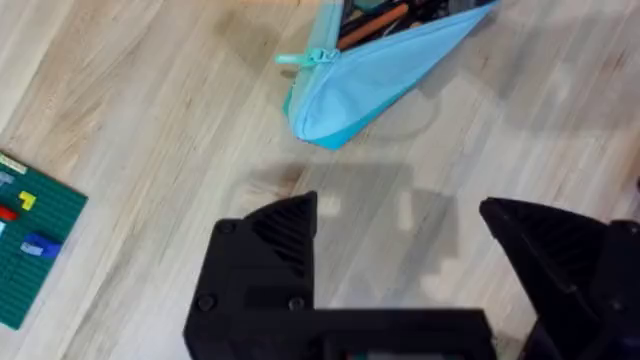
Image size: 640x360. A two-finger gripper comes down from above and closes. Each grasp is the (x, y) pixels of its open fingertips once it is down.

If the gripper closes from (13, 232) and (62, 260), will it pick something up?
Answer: Yes

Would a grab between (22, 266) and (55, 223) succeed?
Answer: Yes

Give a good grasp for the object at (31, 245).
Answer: [[29, 260], [48, 228]]

